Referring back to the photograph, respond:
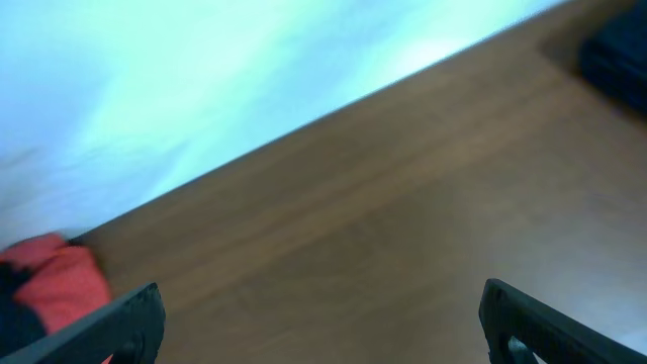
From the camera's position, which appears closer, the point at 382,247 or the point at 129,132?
the point at 129,132

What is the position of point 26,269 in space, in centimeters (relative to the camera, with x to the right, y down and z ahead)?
(-37.2, 10.8, 40.6)

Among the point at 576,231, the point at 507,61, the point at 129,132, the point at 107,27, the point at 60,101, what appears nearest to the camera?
the point at 107,27

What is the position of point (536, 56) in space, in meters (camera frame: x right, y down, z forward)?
(0.298, -0.179, 0.457)

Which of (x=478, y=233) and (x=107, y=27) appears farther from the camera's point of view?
(x=478, y=233)

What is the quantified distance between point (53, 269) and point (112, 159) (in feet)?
0.599

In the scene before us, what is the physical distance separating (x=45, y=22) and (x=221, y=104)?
15.8 centimetres

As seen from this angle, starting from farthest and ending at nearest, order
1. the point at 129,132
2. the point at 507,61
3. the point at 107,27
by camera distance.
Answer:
the point at 507,61
the point at 129,132
the point at 107,27

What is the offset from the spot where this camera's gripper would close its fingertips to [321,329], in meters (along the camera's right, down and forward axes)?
(-0.002, 0.134, 0.281)

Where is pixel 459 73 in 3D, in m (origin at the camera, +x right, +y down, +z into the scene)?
(0.191, -0.155, 0.462)

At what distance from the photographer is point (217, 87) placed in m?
0.329

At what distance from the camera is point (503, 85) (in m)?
0.448

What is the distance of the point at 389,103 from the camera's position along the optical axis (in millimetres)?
459

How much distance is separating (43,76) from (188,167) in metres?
0.196

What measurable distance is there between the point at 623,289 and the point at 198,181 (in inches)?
20.60

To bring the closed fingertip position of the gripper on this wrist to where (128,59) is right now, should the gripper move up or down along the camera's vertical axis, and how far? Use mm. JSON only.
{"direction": "up", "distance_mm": 133}

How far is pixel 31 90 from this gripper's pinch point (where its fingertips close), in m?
0.290

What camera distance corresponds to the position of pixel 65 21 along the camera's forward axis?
0.715ft

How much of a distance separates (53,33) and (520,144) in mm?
482

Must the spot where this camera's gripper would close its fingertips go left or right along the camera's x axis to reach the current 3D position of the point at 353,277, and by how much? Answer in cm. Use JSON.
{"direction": "right", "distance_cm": 3.5}

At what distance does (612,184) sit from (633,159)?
45mm

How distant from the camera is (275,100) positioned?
0.387 meters

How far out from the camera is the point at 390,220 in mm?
407

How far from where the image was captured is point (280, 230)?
0.420 m

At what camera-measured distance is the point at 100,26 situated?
230mm

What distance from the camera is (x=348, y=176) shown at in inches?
17.01

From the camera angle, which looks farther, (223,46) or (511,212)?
(511,212)
